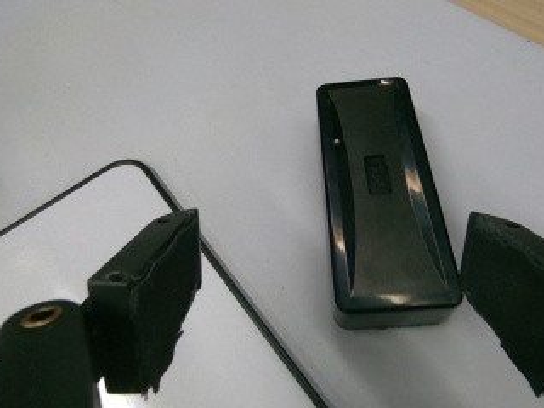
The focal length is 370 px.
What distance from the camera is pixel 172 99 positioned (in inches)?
9.94

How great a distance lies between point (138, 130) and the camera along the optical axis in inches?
9.58

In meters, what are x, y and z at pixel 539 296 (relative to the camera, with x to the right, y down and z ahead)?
(0.052, 0.018, 0.068)

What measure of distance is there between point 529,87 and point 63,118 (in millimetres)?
300

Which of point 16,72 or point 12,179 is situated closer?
point 12,179

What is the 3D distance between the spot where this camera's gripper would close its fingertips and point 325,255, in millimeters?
71

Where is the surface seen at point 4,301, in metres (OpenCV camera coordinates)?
(-0.134, 0.049, 0.192)

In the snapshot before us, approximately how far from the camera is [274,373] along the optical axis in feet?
0.504

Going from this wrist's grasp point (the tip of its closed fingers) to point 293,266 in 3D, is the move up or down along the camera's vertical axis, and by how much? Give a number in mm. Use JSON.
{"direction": "down", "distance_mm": 24}

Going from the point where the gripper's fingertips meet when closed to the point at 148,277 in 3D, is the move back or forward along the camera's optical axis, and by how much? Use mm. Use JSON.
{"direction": "back", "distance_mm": 43}

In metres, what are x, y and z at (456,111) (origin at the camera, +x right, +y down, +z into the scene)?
(0.108, -0.054, 0.210)

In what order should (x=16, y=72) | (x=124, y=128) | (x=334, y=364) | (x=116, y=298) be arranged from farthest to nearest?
1. (x=16, y=72)
2. (x=124, y=128)
3. (x=334, y=364)
4. (x=116, y=298)

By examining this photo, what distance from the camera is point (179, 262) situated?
8.2cm

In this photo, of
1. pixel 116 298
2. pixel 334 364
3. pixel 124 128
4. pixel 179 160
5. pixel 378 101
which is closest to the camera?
pixel 116 298

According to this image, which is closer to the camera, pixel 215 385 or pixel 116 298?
pixel 116 298

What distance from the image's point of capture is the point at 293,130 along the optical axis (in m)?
0.222

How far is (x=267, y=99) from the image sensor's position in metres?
0.238

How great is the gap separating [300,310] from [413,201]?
0.070m

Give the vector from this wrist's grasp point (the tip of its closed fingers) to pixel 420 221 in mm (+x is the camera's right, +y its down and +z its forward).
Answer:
(47, 1, 39)

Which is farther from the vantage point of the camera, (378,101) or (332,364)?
(378,101)

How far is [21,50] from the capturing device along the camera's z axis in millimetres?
312

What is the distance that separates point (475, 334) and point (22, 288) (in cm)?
21.7

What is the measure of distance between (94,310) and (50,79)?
28.2cm

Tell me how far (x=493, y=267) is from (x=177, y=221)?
2.91 inches

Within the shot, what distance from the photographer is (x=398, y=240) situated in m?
0.148

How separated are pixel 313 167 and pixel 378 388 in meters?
0.114

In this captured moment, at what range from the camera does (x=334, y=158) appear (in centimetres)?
17.2
